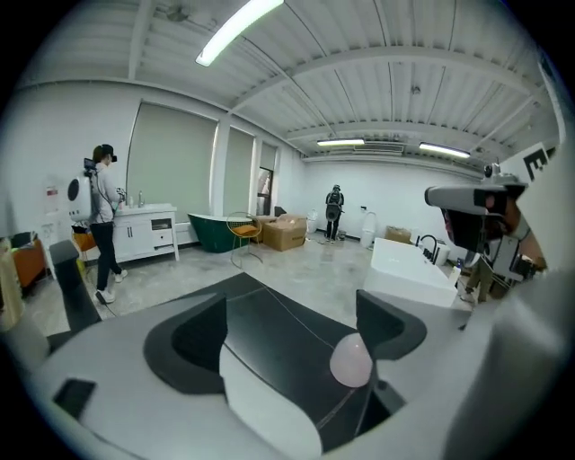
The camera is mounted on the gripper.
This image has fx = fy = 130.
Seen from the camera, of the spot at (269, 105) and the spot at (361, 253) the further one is the spot at (361, 253).
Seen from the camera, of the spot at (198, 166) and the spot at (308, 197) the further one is the spot at (308, 197).
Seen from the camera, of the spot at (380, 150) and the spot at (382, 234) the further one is the spot at (382, 234).
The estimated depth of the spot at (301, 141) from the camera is 3.50 meters.
